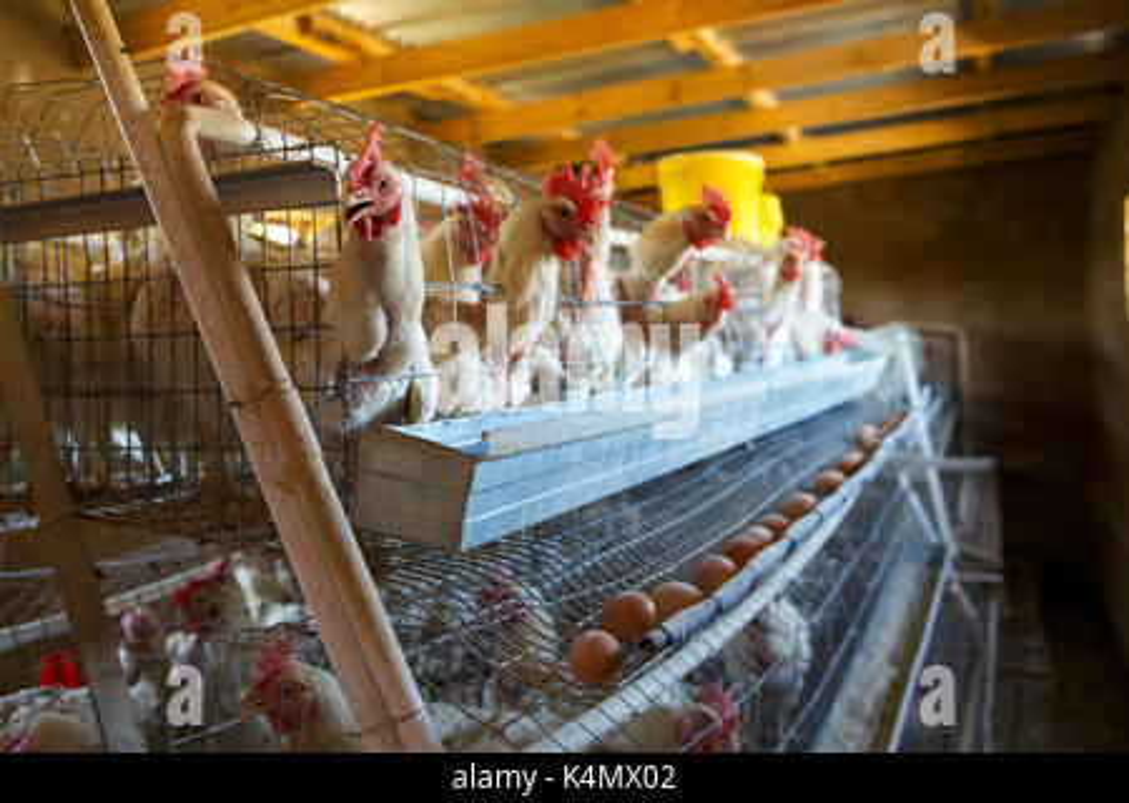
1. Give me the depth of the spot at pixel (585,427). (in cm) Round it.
About 144 cm
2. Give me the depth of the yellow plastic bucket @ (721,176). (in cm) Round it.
About 299 cm
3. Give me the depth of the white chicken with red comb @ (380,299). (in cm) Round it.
About 132 cm
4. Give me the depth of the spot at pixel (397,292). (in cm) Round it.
About 132 cm
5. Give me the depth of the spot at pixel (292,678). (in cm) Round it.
About 174 cm
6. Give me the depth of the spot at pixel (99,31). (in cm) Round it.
About 116 cm
